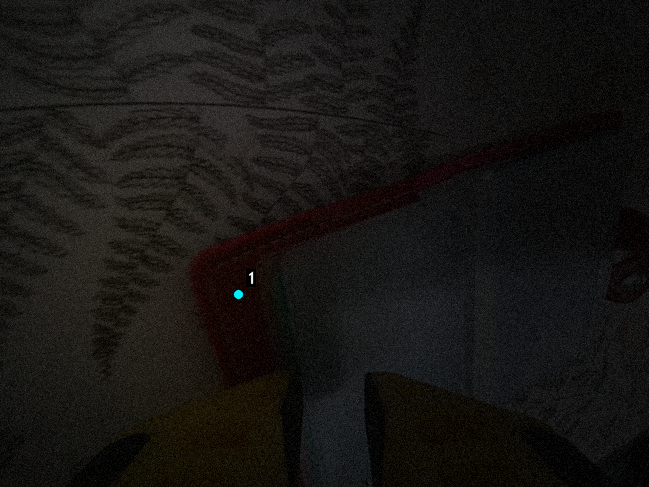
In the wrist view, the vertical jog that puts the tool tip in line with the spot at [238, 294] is 2.5 cm up.
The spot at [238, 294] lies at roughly 8.5 cm from the camera.
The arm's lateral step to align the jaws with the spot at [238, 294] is 2.1 cm to the left.
